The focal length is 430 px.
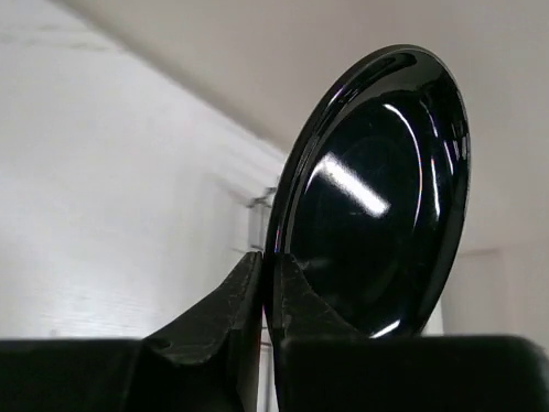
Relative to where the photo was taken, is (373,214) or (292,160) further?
(373,214)

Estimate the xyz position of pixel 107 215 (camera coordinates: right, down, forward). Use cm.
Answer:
(-15.4, 0.9, 39.9)

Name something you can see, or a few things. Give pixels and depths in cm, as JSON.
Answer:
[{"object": "black plate", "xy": [374, 197], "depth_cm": 18.3}]

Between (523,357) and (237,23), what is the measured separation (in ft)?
1.457

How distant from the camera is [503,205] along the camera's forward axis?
774 mm

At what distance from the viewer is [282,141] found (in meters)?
0.621

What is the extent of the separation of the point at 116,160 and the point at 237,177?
16.7 centimetres

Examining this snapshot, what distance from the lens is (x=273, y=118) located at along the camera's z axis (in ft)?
1.871

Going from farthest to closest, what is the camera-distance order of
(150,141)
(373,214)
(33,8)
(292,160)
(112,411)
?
(150,141) → (33,8) → (373,214) → (292,160) → (112,411)

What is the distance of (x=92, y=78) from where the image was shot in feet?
1.381

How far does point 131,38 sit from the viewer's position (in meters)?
0.453

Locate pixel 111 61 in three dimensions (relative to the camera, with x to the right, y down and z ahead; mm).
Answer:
(-165, -148, 443)

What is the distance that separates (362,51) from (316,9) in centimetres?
7.2

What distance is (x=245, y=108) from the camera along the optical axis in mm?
554

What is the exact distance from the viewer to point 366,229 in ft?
0.601

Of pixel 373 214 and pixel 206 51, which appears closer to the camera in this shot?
pixel 373 214

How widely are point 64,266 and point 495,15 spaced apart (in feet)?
1.464

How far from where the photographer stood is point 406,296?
0.207 meters
